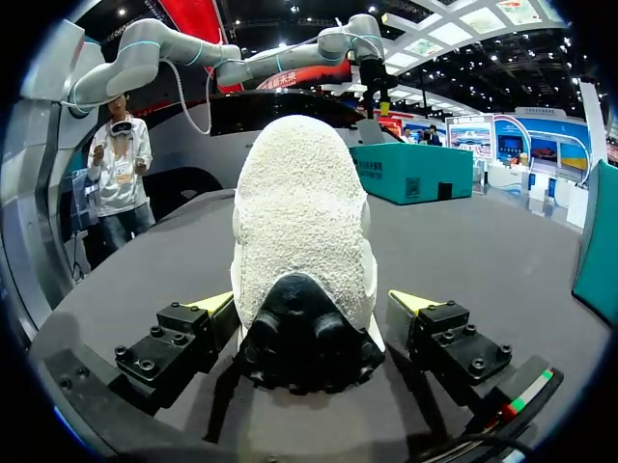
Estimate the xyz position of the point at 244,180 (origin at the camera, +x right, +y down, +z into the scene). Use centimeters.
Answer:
(-2.6, -1.6, 7.5)

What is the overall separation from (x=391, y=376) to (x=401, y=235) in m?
0.22

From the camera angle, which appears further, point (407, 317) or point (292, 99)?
point (292, 99)

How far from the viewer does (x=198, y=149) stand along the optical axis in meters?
2.27

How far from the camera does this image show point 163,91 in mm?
3166

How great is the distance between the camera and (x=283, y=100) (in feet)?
7.75

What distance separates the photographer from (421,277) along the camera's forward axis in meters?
0.17

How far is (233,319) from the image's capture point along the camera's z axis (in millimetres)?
103

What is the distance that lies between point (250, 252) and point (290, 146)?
4.1 cm

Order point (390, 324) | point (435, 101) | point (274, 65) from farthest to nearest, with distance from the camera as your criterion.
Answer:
point (435, 101) → point (274, 65) → point (390, 324)

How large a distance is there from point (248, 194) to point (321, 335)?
0.06 metres

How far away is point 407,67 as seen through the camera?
438.8 centimetres

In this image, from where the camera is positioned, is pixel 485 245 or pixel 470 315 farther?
pixel 485 245

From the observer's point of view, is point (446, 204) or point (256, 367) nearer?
point (256, 367)

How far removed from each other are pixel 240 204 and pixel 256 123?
2.77 metres

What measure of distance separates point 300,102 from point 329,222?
284.0 cm

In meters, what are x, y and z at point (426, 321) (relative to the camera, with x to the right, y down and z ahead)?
(0.044, 0.039, 0.064)

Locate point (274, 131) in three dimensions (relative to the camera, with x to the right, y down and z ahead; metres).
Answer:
(-0.014, -0.034, 0.070)

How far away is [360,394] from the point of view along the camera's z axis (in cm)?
7.7

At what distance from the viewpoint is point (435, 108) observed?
18.722ft

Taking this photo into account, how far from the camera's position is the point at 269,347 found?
6.5 cm

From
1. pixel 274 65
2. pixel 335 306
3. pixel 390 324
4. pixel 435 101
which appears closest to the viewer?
pixel 335 306

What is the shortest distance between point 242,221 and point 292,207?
0.02 meters
